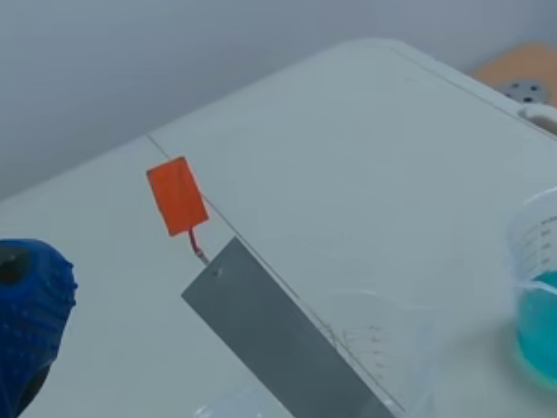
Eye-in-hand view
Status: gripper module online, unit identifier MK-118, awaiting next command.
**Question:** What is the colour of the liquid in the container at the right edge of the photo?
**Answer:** Blue-green

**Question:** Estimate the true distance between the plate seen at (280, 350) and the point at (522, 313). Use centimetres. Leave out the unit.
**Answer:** 14.5

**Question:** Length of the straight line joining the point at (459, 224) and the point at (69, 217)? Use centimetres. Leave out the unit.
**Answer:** 32.5

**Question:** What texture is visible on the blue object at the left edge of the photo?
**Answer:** Its surface is covered with small raised bumps.

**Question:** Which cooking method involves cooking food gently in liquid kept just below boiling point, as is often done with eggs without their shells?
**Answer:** Poaching

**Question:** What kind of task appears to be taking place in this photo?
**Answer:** A science experiment

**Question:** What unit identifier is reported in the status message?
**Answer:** MK-118

